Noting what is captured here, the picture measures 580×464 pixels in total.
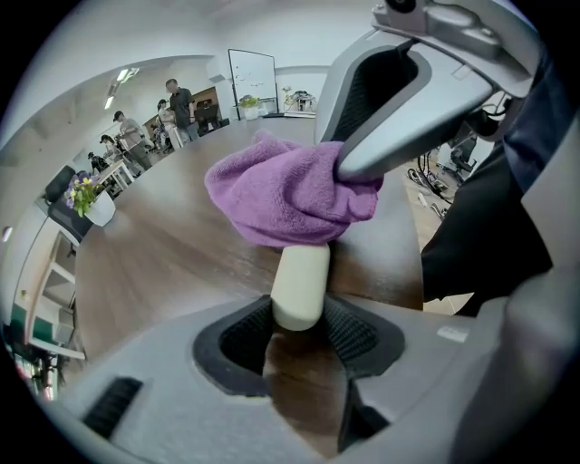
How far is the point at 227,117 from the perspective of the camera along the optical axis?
9.155 ft

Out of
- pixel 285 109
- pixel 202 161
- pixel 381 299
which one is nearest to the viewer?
pixel 381 299

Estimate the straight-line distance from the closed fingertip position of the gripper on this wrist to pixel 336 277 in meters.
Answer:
0.035

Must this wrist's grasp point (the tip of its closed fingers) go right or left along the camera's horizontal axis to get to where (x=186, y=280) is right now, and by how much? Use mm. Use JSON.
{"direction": "left", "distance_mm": 124}

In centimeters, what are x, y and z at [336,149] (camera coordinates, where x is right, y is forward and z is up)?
(2.4, 7.1, 4.6)

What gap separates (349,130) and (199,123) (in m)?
3.375

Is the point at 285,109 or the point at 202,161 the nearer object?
the point at 202,161

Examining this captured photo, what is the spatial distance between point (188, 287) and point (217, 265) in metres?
0.040

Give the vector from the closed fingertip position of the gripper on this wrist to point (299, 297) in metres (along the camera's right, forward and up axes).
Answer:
(-0.005, -0.022, 0.006)

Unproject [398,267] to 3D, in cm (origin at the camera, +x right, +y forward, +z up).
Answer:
(11.0, 12.3, -4.1)

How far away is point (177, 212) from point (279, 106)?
3563mm

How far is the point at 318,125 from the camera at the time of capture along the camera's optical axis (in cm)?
7.9

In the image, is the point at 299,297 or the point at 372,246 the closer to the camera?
the point at 299,297

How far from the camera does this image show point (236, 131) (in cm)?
48.6

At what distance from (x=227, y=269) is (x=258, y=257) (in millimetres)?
34

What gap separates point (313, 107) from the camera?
6.378ft

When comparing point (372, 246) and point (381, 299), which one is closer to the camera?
point (381, 299)

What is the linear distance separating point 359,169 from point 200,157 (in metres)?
0.445

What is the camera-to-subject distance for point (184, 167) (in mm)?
299

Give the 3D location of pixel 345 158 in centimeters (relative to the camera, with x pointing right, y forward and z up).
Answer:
(2.8, 6.7, 3.9)

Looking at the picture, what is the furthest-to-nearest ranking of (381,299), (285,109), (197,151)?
(285,109) → (197,151) → (381,299)

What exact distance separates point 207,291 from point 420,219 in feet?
5.771

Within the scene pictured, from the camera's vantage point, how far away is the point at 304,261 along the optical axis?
0.099m

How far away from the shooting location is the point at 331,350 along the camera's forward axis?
85 mm

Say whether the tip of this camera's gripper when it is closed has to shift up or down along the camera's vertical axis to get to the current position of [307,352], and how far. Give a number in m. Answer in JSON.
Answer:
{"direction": "down", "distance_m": 0.042}

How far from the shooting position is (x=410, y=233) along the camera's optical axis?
14.9cm

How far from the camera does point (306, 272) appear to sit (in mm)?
96
